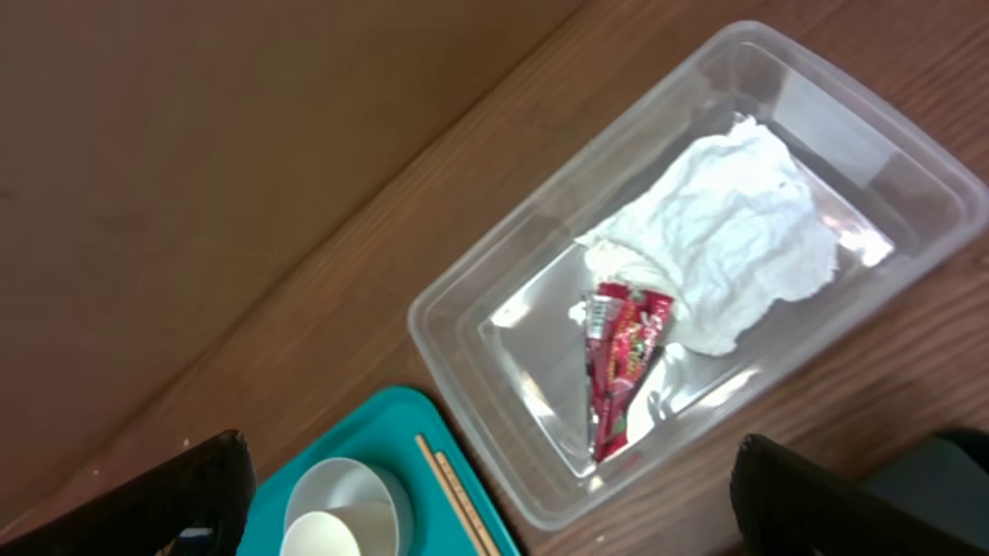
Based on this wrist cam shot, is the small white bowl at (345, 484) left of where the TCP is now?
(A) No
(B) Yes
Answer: (B) Yes
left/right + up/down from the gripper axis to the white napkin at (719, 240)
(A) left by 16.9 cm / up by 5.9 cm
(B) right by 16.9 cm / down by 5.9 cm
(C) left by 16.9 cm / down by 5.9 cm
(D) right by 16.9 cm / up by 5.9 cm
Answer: (B) right by 16.9 cm / down by 5.9 cm
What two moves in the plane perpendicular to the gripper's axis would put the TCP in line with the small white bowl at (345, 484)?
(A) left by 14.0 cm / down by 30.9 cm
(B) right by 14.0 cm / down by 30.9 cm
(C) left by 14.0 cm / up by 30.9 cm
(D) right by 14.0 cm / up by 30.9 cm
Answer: (A) left by 14.0 cm / down by 30.9 cm
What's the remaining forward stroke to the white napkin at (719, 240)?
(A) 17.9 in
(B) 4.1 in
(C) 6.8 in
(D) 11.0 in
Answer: (D) 11.0 in
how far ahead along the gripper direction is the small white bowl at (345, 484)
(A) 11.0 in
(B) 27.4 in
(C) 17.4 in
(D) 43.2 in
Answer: (A) 11.0 in
